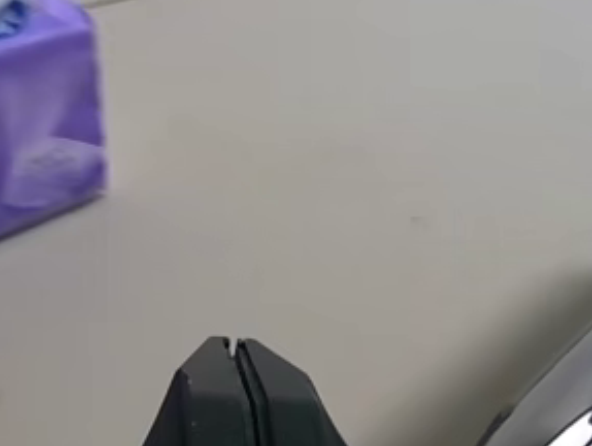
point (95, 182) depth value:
10.4 in
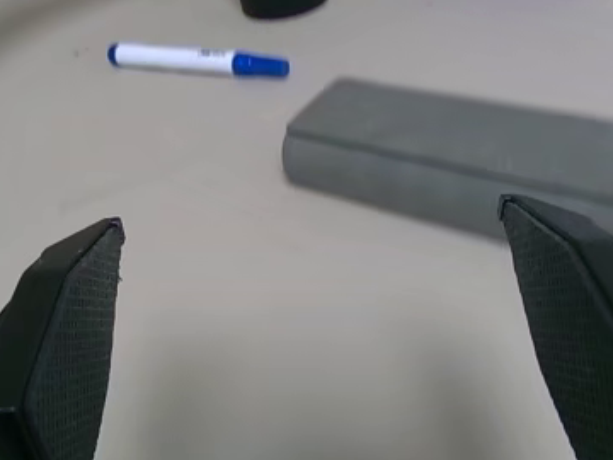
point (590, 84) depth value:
12.7 in
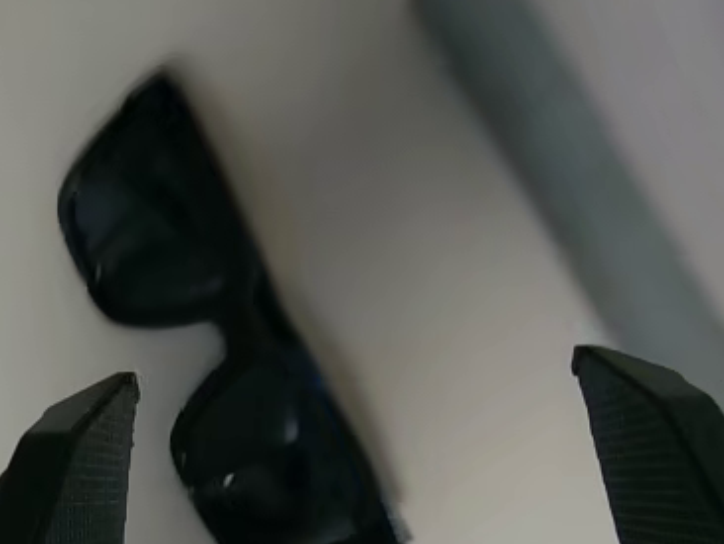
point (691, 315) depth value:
8.1 in
